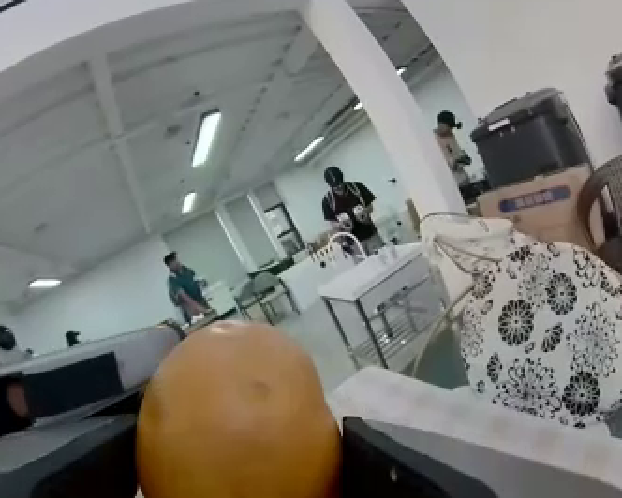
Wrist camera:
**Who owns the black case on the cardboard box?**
I can't tell from the photo who owns the black case.

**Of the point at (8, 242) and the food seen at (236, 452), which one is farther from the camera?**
The point at (8, 242).

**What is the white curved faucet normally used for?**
It is normally used to run water into a sink.

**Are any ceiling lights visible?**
Yes, several are visible.

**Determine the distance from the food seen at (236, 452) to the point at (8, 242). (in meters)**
Approx. 3.96 metres.

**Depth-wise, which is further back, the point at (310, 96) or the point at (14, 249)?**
The point at (310, 96).

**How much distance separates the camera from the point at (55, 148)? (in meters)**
Approx. 1.67 metres.

